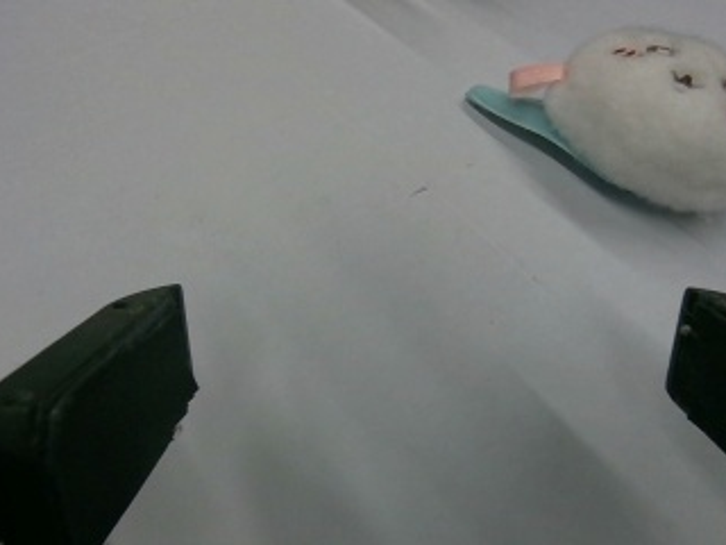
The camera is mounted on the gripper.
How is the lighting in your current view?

Rather dim, with soft shadows.

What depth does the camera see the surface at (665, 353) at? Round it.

5 inches

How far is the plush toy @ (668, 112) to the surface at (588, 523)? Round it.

4 inches

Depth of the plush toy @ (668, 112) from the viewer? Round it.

5 inches

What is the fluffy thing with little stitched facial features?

A white plush toy.

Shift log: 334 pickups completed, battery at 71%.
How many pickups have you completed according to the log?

I have completed 334 pickups.

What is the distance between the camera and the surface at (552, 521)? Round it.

4 inches

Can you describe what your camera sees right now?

I see a pale, mostly empty surface with a fluffy white toy at the upper right, partly cut off by the edge of the view. Two dark gripper fingers reach in from the lower left and the right, with nothing held between them.

